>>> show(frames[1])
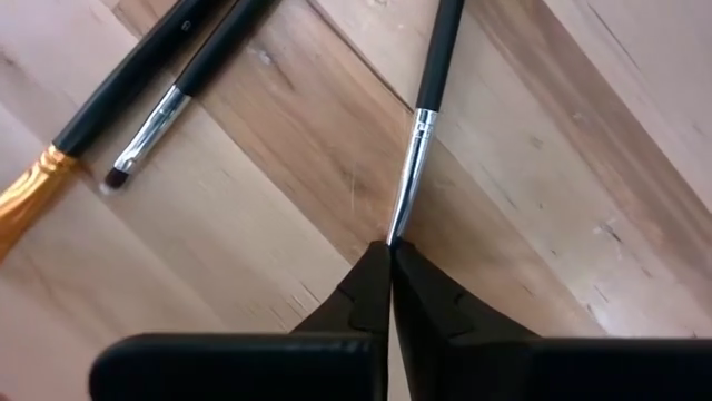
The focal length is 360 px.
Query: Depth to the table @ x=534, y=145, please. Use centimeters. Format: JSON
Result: {"value_cm": 8.5}
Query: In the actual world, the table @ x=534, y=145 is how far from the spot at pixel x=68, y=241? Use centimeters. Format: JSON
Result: {"value_cm": 11.9}
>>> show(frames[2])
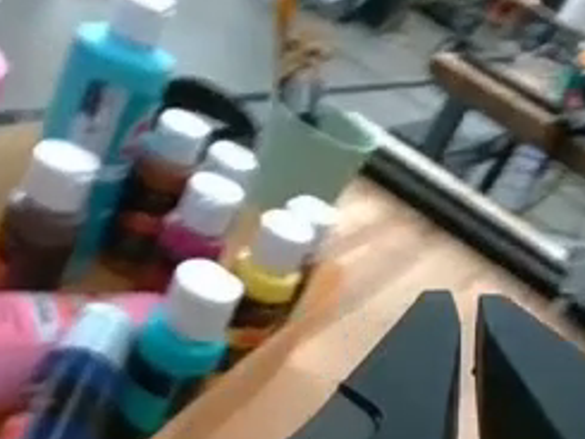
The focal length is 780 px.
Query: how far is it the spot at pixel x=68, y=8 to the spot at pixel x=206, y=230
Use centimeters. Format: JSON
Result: {"value_cm": 312.4}
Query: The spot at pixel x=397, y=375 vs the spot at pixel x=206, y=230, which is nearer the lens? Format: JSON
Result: {"value": "spot at pixel x=397, y=375"}
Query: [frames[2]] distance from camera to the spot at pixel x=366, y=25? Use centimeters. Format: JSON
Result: {"value_cm": 420.9}
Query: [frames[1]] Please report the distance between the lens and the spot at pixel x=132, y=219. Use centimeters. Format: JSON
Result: {"value_cm": 9.1}
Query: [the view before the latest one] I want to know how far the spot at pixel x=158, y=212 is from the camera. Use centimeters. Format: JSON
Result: {"value_cm": 9.0}
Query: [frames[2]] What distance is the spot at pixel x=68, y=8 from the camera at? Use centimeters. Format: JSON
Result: {"value_cm": 327.5}
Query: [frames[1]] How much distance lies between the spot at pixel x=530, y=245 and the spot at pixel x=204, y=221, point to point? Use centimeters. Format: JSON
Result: {"value_cm": 8.3}
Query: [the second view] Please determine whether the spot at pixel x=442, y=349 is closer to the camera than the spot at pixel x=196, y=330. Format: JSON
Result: {"value": true}
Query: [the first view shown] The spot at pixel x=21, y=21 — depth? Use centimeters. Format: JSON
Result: {"value_cm": 8.1}
